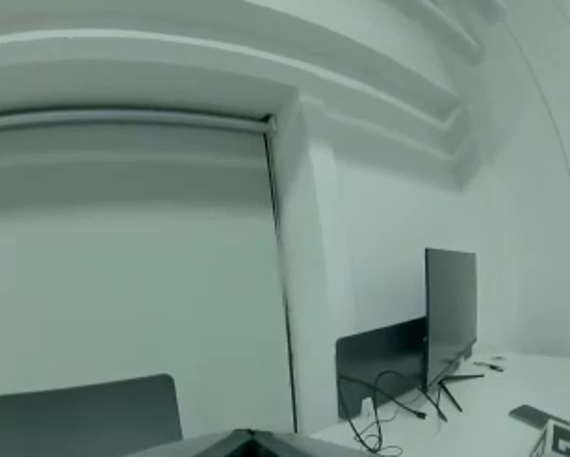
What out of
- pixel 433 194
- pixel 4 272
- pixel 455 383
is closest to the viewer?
pixel 4 272

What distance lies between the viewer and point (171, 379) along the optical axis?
0.473 meters

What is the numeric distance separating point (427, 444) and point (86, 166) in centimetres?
119.0

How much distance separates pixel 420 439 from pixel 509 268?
1.080m

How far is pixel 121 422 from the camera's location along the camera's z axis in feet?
1.298

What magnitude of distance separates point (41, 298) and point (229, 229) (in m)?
0.601

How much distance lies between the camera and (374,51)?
1.046 metres

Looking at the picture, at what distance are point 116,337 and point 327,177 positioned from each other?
793 mm

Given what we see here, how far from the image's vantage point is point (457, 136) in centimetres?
143.7

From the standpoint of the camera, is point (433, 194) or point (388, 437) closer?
point (388, 437)

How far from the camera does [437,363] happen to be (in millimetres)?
653

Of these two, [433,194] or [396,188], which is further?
[433,194]

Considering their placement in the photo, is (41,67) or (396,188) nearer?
(41,67)

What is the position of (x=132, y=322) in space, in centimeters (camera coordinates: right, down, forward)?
(-43.2, 25.4, 68.9)

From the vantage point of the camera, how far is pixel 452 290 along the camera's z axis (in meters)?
0.779

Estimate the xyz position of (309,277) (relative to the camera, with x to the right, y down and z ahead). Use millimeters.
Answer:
(77, 152, 869)

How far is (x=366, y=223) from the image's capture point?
967 mm

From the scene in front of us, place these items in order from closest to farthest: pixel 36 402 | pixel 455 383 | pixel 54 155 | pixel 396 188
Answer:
pixel 36 402, pixel 54 155, pixel 455 383, pixel 396 188

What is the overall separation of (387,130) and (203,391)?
1.205 metres

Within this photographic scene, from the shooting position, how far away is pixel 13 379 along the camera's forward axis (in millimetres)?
476

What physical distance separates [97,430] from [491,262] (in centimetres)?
168.4

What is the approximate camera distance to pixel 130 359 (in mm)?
657

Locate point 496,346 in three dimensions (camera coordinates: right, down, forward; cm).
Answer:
(109.5, 53.6, 117.6)
